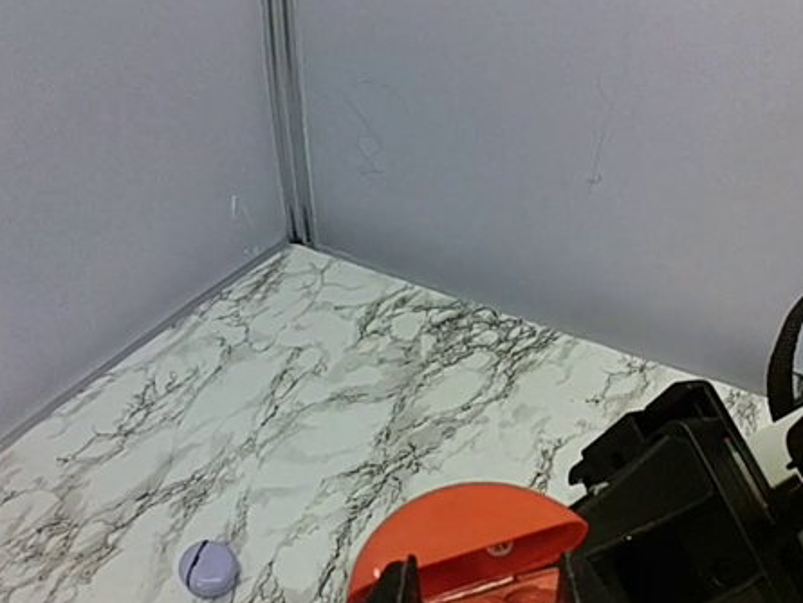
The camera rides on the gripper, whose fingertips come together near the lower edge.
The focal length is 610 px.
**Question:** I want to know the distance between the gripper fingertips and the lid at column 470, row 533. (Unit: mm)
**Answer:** 11 millimeters

